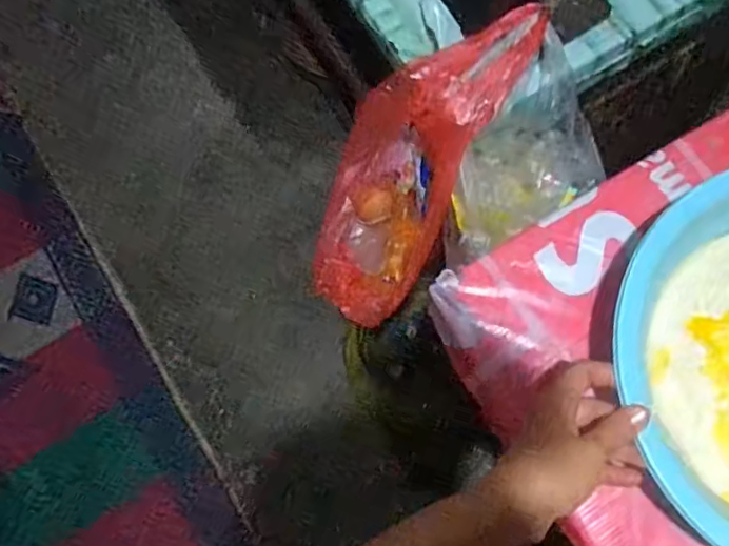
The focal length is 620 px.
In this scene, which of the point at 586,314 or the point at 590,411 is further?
the point at 586,314

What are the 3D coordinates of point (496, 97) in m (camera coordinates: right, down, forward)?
(0.119, -0.157, 0.546)

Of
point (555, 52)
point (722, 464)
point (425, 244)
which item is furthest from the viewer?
point (425, 244)

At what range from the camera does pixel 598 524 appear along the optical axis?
440mm

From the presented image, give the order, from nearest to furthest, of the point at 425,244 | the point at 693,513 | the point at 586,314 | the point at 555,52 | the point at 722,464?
the point at 693,513 < the point at 722,464 < the point at 586,314 < the point at 555,52 < the point at 425,244

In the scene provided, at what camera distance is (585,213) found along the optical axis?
50.9 cm

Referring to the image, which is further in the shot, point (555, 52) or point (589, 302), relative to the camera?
point (555, 52)

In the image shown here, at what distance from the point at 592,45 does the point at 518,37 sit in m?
0.07

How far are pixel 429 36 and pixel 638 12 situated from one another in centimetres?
20.0

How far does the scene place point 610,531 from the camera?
436 millimetres

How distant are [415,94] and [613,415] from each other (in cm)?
33.5

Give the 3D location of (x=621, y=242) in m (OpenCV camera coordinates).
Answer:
(0.213, -0.026, 0.495)

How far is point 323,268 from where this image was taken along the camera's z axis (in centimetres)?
63.9

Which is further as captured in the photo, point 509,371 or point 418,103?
point 418,103

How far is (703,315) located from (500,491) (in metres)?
0.22

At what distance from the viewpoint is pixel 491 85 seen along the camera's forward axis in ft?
1.78

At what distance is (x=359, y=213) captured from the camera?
637 millimetres

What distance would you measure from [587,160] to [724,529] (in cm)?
36.5

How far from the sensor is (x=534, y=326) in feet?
1.59

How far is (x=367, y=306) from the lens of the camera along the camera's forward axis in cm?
67.4

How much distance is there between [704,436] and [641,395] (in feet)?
0.26

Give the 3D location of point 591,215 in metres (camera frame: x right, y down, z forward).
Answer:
(0.192, -0.049, 0.507)

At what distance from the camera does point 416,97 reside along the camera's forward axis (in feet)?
1.86
